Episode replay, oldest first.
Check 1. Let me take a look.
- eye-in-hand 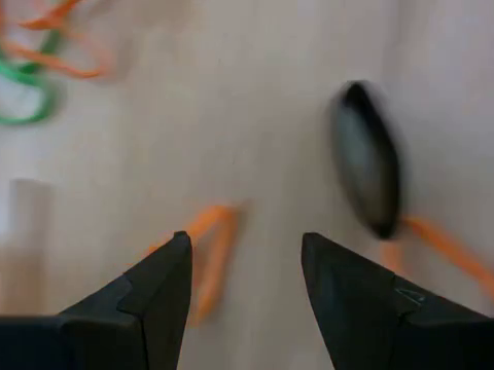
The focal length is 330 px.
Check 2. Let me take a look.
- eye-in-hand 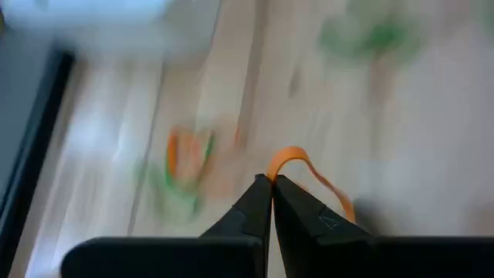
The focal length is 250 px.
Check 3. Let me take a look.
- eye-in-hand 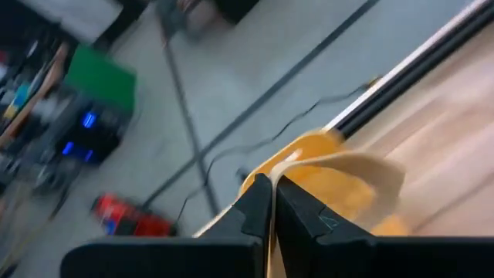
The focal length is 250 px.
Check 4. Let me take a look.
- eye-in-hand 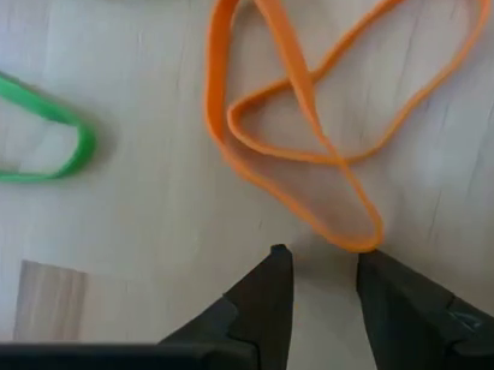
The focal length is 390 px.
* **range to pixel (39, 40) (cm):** 12.2
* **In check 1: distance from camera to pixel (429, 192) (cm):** 13.7
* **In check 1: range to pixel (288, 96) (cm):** 13.8
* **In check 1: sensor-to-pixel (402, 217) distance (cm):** 13.8
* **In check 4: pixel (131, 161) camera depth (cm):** 11.8
